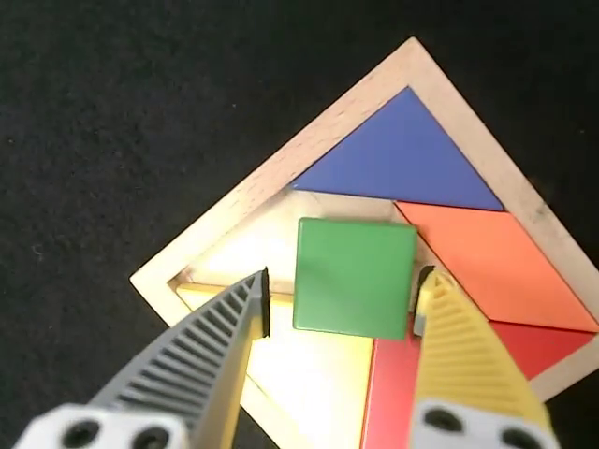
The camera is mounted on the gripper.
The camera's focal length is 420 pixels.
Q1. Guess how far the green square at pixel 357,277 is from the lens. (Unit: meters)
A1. Roughly 0.129 m from the viewpoint.

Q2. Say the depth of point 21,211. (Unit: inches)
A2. I'd estimate 6.1 in.

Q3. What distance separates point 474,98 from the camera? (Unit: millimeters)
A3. Looks like 131 mm.

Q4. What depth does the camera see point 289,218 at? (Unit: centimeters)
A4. Around 14.3 cm.

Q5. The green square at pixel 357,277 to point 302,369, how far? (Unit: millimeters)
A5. About 42 mm apart.

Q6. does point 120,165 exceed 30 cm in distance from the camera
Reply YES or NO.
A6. NO

